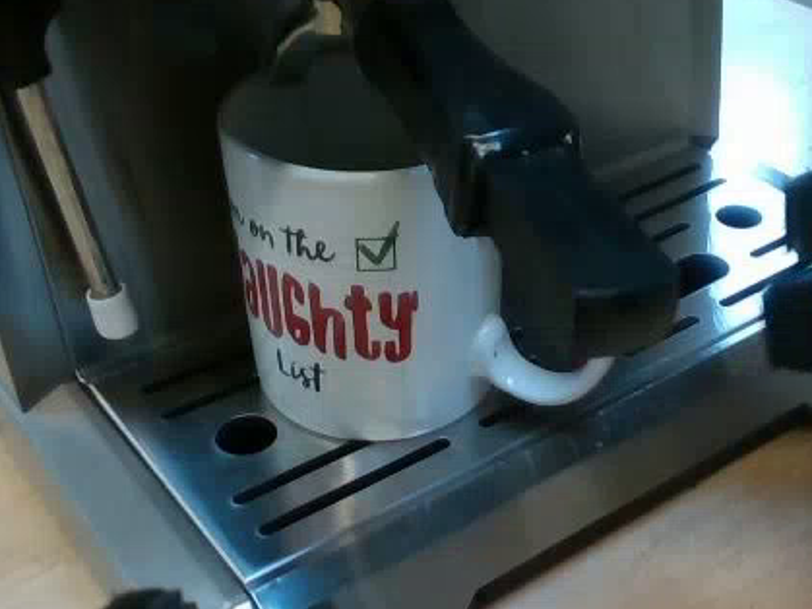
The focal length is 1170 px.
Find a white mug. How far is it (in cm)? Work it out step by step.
Pixel: (380, 332)
Opposite edges: (219, 121), (467, 412)
Apparent span = √((467 − 219)² + (412 − 121)²) = 382 px
Real span ≈ 11.3 cm
Depth = focal length × real span / apparent span = 1170 × 11.3 / 382 = 34.6 cm
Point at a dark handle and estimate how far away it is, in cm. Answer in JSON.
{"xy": [592, 289], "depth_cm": 19.1}
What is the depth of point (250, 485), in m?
0.345
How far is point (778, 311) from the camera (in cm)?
29.6
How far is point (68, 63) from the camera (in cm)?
32.6
